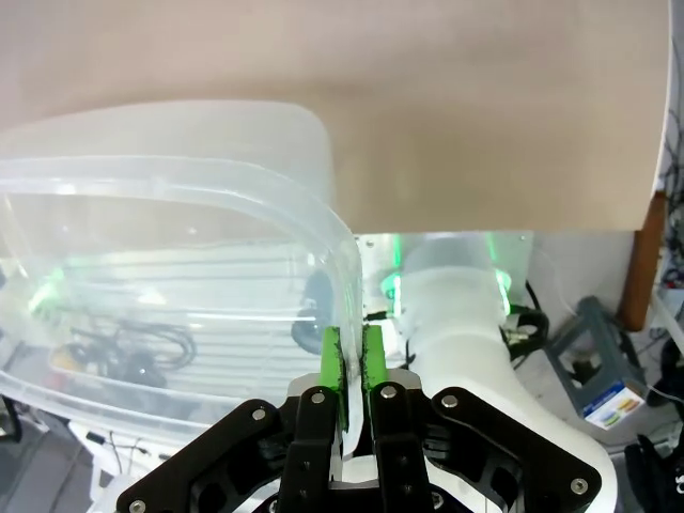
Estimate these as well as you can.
**Question:** Which of the point at (42, 137) and the point at (51, 22) is at the greater distance from the camera?
**Answer:** the point at (42, 137)

**Question:** So how far away from us is the tub at pixel (215, 140) in this picture?
**Answer:** roughly 32.4cm

**Question:** The point at (257, 150) closer than the point at (552, 298)?
**Answer:** yes

